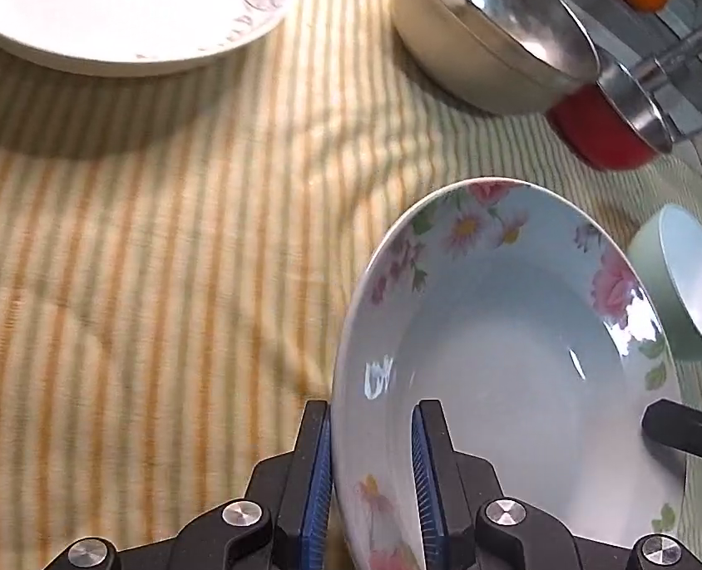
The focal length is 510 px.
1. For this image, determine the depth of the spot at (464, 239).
Approximately 164 millimetres.
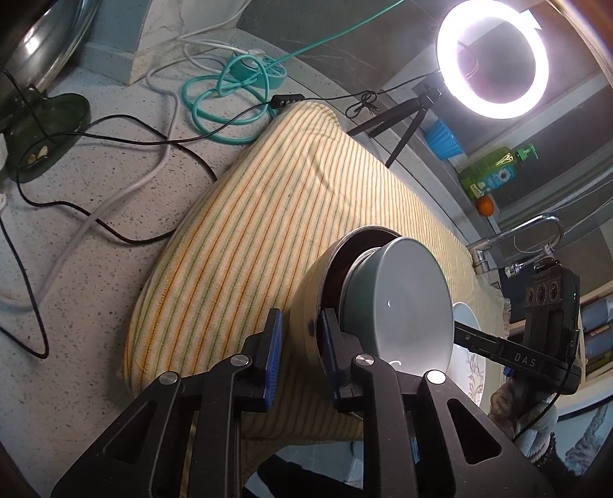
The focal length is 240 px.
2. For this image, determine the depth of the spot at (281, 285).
Approximately 191 millimetres.
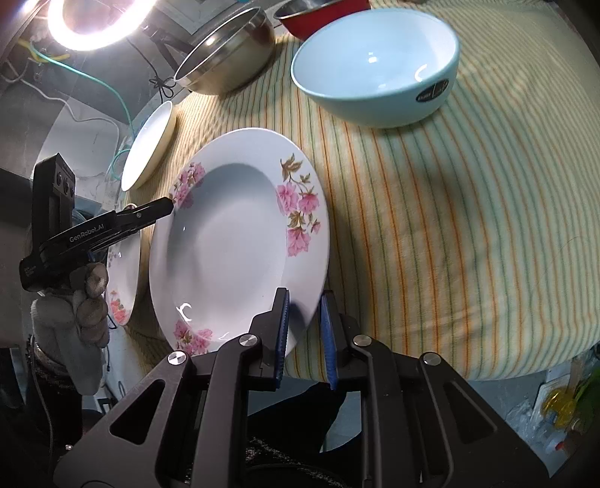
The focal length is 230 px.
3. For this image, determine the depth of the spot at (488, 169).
Approximately 104 millimetres.
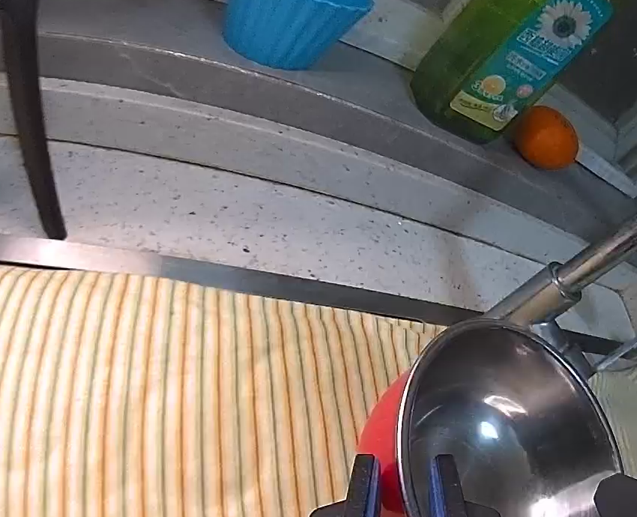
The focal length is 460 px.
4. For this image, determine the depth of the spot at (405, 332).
Approximately 291 millimetres.
